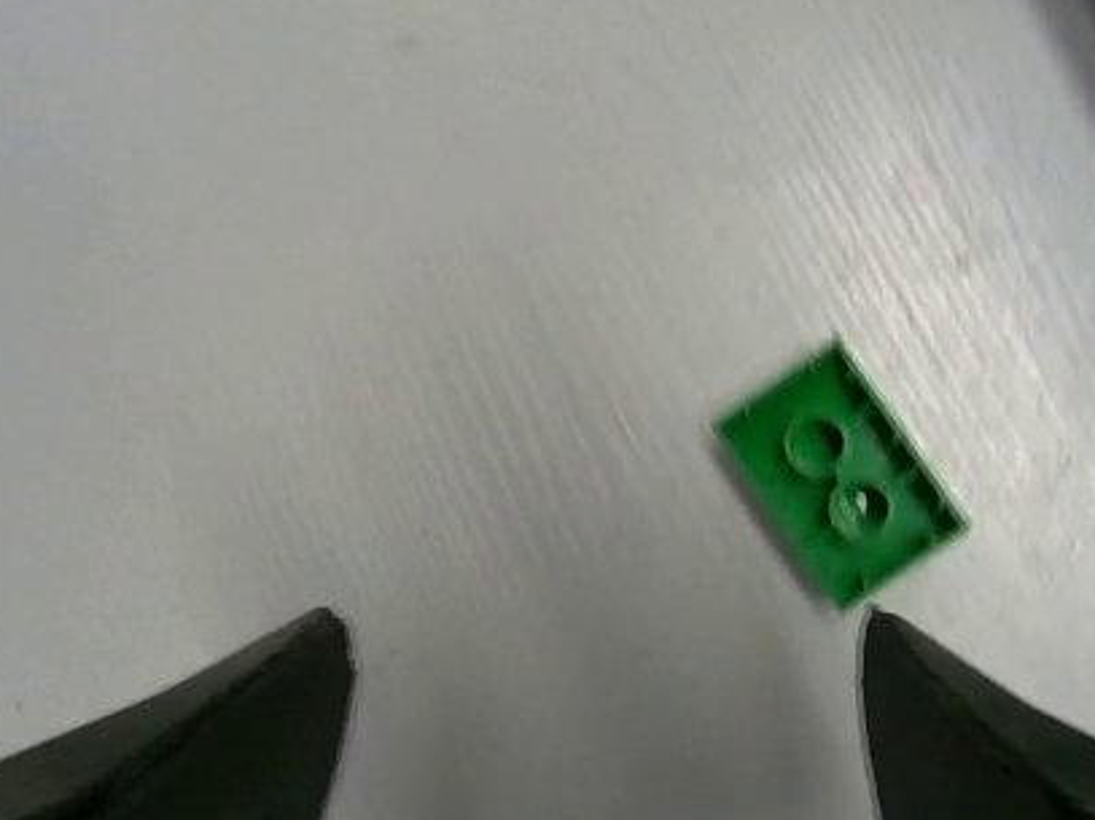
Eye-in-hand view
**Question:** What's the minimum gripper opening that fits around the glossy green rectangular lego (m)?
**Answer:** 0.032 m.

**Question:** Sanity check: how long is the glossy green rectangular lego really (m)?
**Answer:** 0.046 m.

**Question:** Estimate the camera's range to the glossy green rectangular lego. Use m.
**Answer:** 0.218 m.

